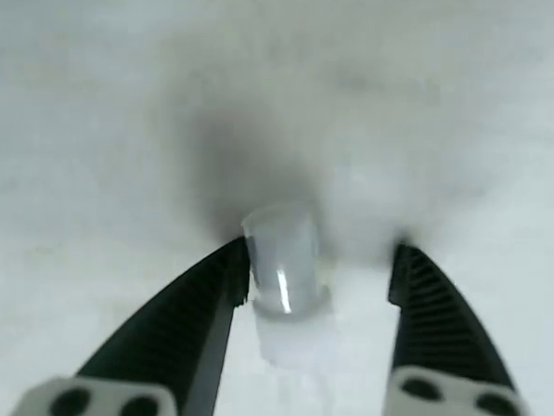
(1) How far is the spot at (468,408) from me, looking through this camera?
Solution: About 7.4 centimeters.
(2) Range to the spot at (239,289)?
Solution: About 12.2 centimeters.
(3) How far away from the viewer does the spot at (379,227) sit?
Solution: About 11.9 centimeters.
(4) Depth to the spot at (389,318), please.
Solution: About 13.7 centimeters.
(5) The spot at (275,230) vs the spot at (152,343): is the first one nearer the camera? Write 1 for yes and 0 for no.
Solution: 0
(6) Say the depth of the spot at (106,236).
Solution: About 12.1 centimeters.
